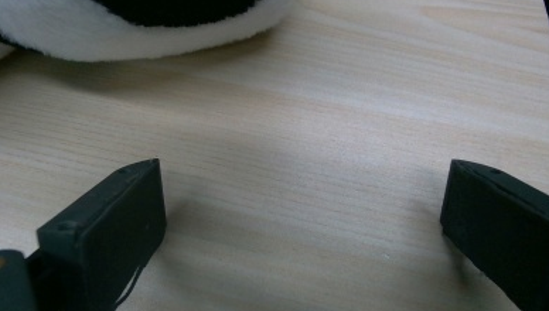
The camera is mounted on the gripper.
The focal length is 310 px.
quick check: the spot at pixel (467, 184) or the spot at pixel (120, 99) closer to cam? the spot at pixel (467, 184)
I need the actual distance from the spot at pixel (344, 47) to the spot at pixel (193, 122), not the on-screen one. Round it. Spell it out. seven centimetres
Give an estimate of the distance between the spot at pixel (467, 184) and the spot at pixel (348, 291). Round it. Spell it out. four centimetres
